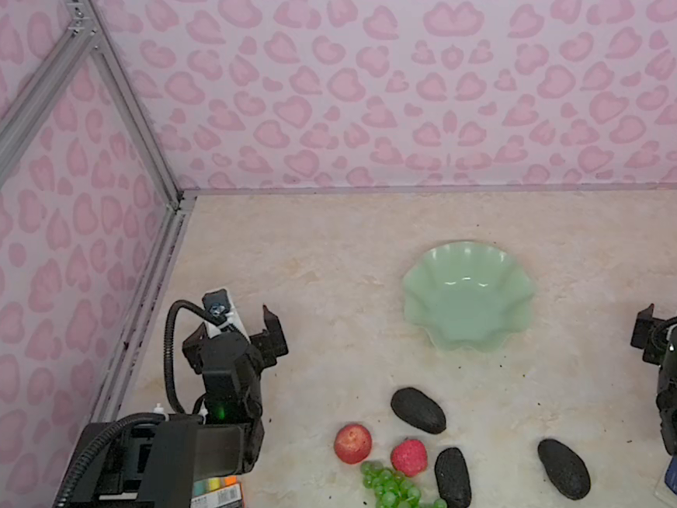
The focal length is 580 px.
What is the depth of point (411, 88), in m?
1.086
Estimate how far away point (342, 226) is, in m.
1.178
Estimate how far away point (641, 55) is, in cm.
102.9
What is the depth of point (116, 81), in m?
1.031
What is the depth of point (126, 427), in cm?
50.9
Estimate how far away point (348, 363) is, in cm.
98.2
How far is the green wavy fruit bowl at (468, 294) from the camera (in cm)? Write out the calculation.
Endpoints: (403, 294), (534, 294)
Actual size ≈ 22.9 cm
Apparent size = 534 - 403 = 131 px
Depth = focal length * actual size / apparent size = 580 * 22.9 / 131 = 101.4 cm
